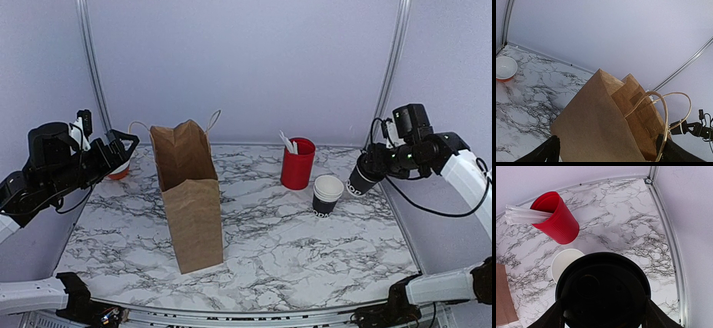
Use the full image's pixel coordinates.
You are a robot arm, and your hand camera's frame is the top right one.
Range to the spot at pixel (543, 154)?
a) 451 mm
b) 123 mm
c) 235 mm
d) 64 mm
d
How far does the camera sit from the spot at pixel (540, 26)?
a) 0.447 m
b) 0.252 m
a
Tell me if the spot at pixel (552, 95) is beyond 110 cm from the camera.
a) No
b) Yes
a
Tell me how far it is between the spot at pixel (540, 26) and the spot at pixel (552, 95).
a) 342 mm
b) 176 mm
a
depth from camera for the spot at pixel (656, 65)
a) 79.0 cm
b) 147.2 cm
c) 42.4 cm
a
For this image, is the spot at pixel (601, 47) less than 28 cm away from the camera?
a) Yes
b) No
b
